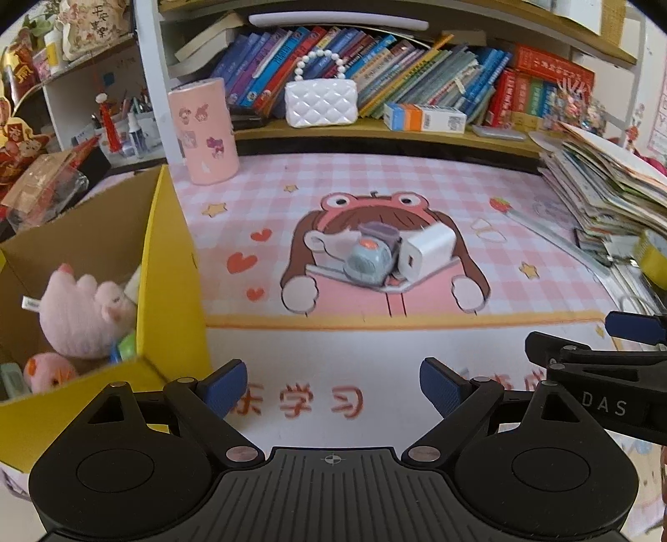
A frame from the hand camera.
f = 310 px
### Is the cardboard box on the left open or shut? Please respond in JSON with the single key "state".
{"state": "open"}

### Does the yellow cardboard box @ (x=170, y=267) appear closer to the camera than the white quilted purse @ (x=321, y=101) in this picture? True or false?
True

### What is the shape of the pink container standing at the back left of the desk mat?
Roughly cylindrical

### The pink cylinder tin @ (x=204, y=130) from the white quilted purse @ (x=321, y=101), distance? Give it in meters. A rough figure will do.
Around 0.21 m

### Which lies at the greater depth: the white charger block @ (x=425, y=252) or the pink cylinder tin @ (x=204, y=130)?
The pink cylinder tin

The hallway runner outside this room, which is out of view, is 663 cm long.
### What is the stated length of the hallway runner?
663 cm

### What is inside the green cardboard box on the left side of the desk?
The cardboard box on the left is yellow rather than green, and it holds plush toys among other items.

